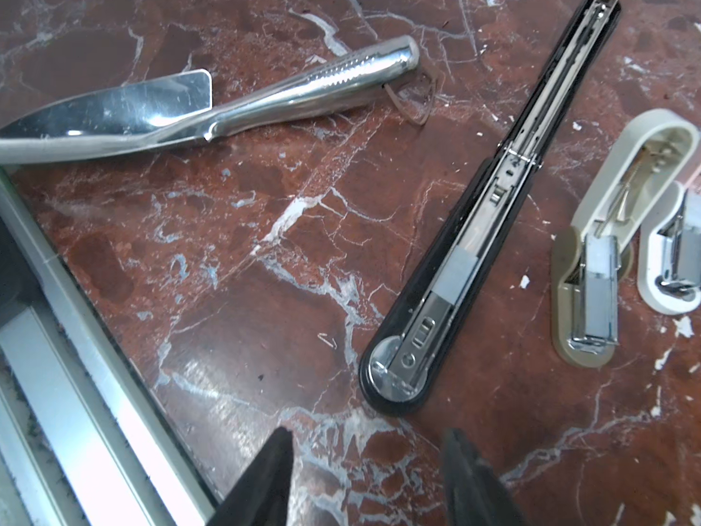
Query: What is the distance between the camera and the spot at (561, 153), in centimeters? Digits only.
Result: 20.1
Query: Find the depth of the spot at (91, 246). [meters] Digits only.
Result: 0.204
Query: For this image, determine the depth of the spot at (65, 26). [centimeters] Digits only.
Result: 27.0
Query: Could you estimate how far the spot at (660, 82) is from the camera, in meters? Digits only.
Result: 0.215
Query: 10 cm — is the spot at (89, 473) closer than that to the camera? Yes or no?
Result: no
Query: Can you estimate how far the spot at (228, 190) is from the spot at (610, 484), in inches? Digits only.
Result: 9.9
